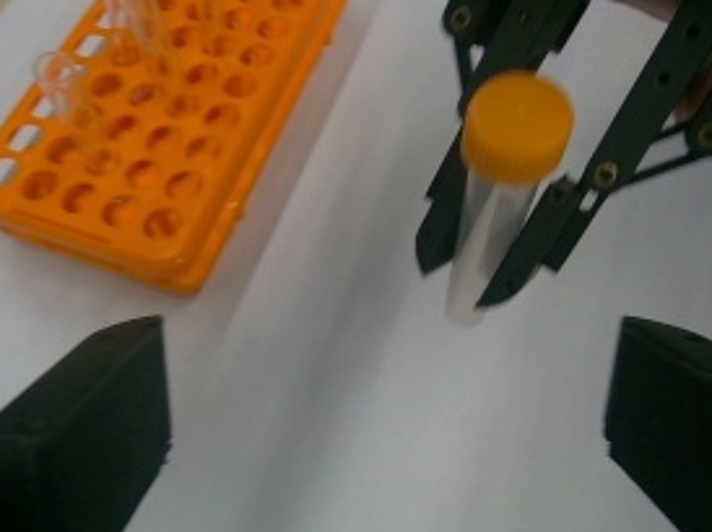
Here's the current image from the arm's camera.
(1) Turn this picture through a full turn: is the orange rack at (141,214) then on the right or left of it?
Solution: left
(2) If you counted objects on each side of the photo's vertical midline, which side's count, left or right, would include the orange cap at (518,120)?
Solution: right
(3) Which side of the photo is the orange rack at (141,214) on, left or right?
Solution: left
